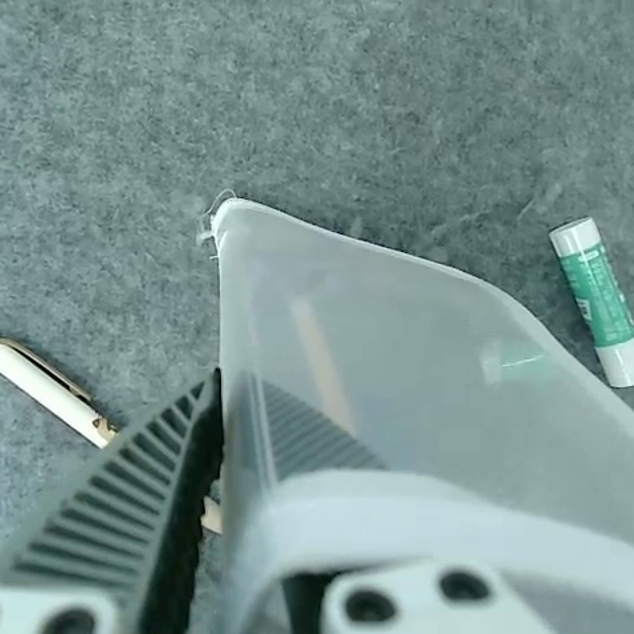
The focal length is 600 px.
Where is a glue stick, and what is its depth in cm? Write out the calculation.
Position in the image: (601, 302)
Edge pixels: (580, 313), (624, 295)
Size in pixels = √((624 − 580)² + (313 − 295)²) = 48 px
True size ≈ 2.0 cm
Depth = focal length × true size / size in pixels = 600 × 2.0 / 48 = 25.0 cm
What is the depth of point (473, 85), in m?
0.26
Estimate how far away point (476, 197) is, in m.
0.26
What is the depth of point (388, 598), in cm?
7.0
